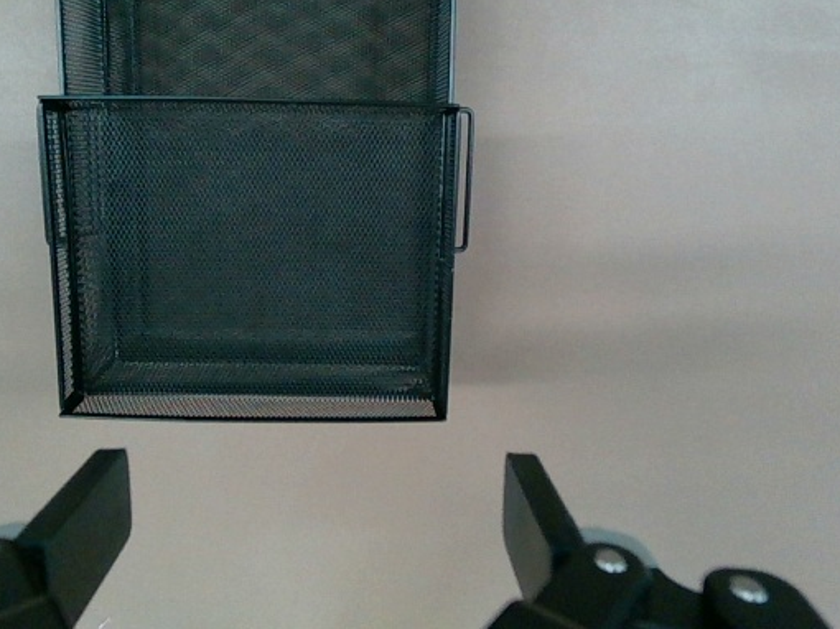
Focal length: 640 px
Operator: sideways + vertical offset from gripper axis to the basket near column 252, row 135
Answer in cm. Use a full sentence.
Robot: The alignment correction needed for the basket near column 252, row 135 in the end effector's frame is 7.6 cm left and 9.9 cm up.
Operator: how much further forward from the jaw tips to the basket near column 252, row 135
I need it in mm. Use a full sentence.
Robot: The gripper's remaining advance to be level with the basket near column 252, row 135 is 366 mm.
